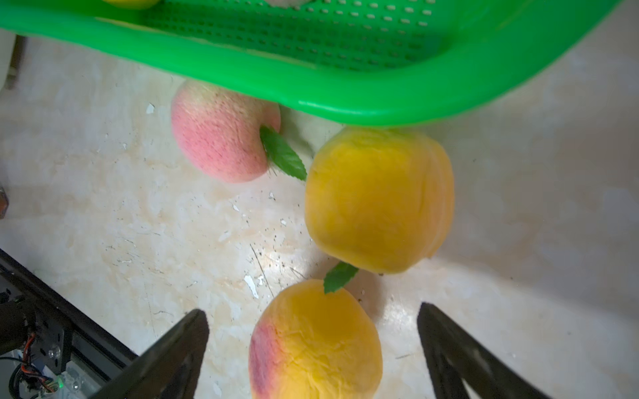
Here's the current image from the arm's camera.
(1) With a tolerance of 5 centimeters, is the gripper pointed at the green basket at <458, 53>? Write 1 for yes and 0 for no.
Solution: 0
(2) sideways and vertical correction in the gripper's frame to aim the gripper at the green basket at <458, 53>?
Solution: 4.4 centimeters right, 9.3 centimeters up
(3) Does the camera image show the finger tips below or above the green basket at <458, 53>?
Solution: below
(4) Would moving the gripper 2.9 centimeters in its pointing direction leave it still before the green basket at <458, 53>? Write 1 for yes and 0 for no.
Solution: 0
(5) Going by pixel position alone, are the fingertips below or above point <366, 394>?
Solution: above
